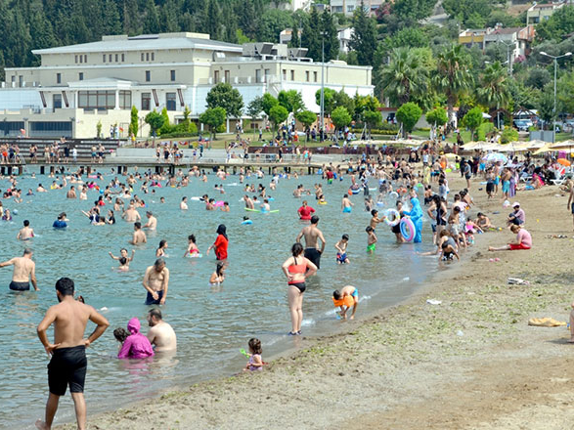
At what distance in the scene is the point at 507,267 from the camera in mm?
21876

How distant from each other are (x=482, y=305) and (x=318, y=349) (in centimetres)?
398

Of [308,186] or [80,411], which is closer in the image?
[80,411]

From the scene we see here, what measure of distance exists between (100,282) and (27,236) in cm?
987

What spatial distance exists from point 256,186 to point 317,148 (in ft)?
71.8

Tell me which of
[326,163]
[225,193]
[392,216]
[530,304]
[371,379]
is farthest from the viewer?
[326,163]

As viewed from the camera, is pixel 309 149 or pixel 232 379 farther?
pixel 309 149

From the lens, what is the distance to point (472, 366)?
12193 mm

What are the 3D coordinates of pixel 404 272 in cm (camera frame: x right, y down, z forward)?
(286, 139, 2318)

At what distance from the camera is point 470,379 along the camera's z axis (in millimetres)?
11550

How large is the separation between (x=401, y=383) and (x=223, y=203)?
3053cm

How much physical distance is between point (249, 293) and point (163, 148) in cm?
5976

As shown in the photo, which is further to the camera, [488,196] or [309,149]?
[309,149]

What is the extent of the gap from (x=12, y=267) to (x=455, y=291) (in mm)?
12537

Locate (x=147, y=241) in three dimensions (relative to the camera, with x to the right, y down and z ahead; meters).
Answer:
(-4.56, 0.88, 30.81)

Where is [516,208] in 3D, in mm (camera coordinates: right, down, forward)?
(6485, -180, 26887)

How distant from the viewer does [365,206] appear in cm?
4291

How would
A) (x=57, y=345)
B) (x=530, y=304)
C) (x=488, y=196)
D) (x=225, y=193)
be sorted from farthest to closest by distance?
(x=225, y=193) > (x=488, y=196) > (x=530, y=304) > (x=57, y=345)

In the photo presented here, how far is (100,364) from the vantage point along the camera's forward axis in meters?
14.2

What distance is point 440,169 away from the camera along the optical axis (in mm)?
59715

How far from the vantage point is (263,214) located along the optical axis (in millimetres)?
40239

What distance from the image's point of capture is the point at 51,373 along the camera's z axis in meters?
9.54

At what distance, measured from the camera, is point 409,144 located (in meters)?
72.3
